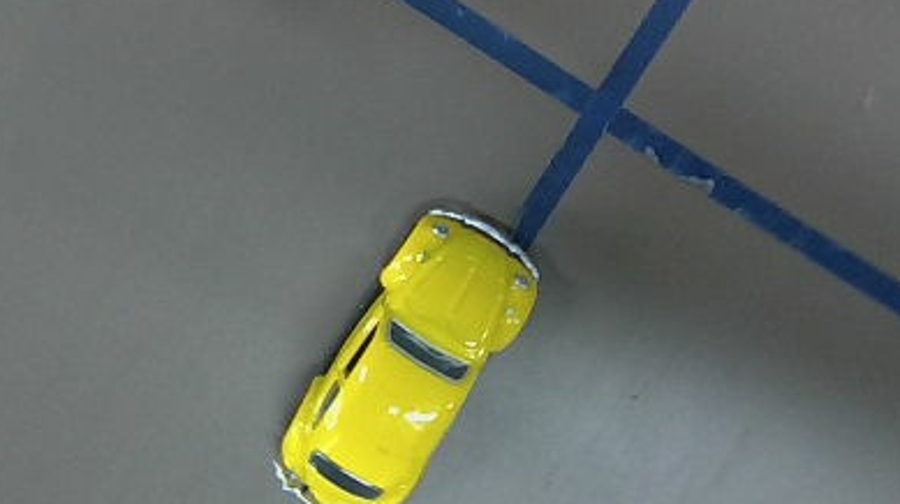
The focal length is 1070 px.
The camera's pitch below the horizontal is 78 degrees.
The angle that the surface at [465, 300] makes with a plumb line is 69 degrees.
